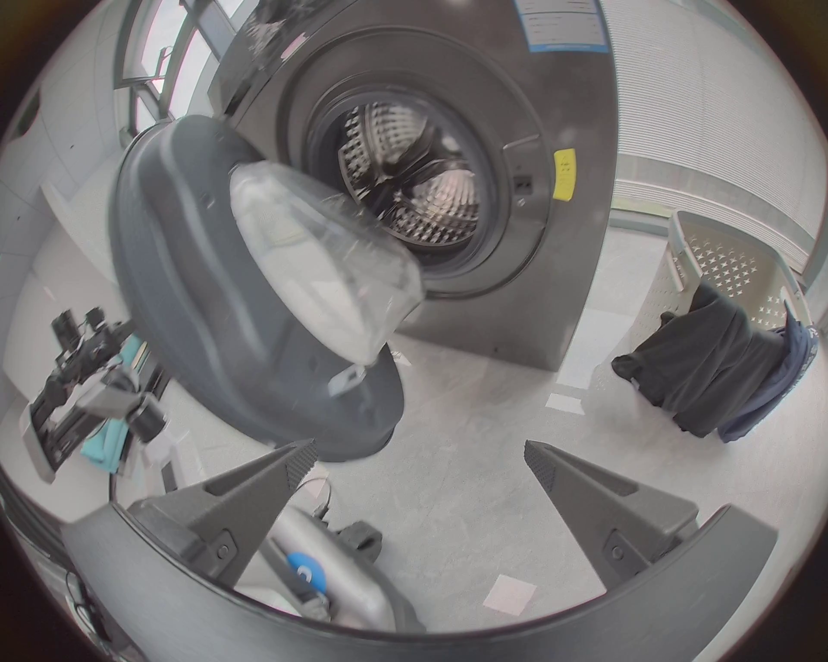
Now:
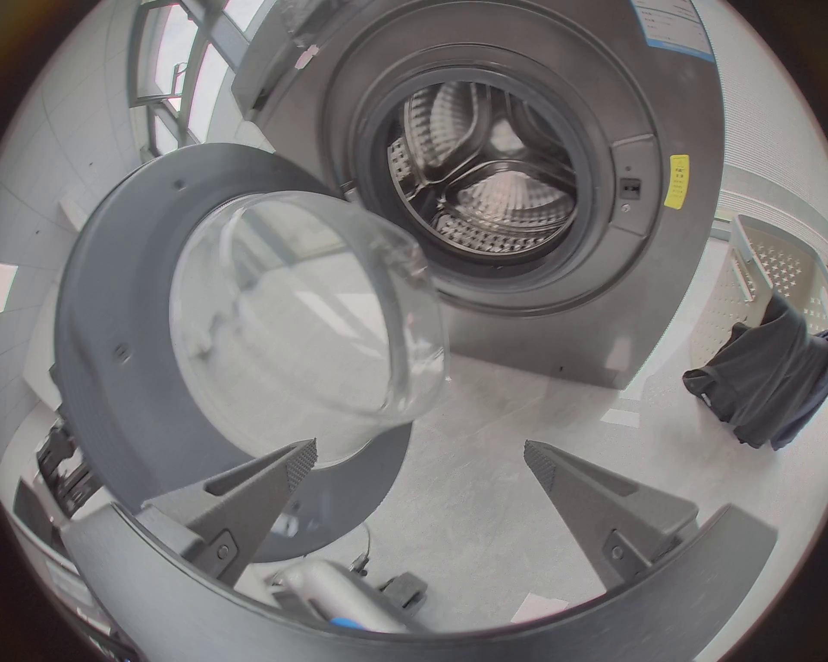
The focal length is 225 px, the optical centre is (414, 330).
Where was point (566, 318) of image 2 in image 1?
[489, 302]
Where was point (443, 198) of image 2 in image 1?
[399, 192]
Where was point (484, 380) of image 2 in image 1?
[431, 360]
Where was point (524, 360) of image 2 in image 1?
[464, 342]
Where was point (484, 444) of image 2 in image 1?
[427, 417]
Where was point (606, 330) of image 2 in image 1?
[527, 313]
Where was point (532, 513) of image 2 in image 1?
[468, 481]
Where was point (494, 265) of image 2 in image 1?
[431, 254]
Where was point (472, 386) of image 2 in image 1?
[420, 366]
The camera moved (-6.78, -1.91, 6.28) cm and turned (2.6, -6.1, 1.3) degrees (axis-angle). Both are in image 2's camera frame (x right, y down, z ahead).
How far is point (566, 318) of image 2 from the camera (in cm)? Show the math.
Match in image 1: (489, 302)
Lens distortion: too large to triangulate
Estimated depth ≈ 32.5 cm
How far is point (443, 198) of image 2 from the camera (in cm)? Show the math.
Match in image 1: (399, 192)
Lens distortion: too large to triangulate
Estimated depth ≈ 57.4 cm
